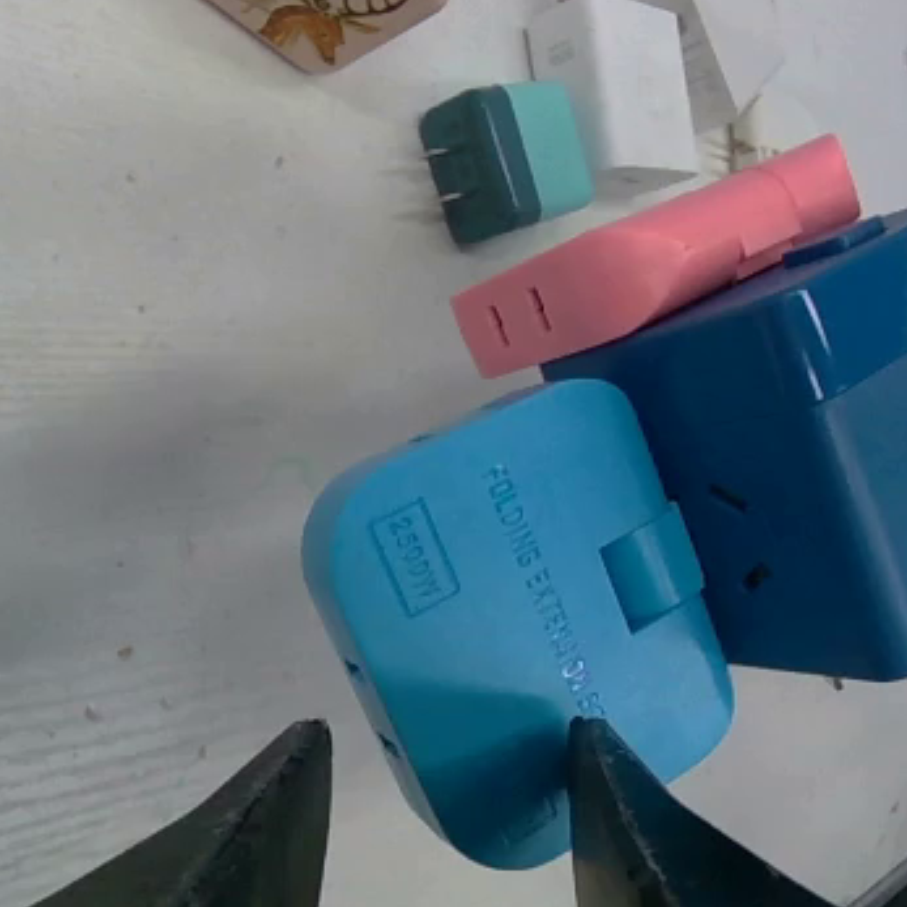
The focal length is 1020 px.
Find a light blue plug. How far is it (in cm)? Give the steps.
Pixel: (518, 623)
Edge pixels: (363, 705), (695, 551)
Size in the image = √((695 − 363)² + (705 − 551)²) = 366 px
True size ≈ 5.6 cm
Distance = focal length × true size ÷ size in the image = 1020 × 5.6 ÷ 366 = 15.6 cm
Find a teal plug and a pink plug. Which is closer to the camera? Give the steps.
Teal plug: at (505, 160), depth ≈ 29.4 cm
Pink plug: at (662, 260), depth ≈ 15.1 cm
Comparison: 15.1 < 29.4
Closer to the camera: pink plug
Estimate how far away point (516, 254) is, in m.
0.34
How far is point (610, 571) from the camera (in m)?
0.15
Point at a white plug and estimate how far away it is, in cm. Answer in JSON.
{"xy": [607, 74], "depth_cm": 32.5}
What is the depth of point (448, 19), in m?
0.32
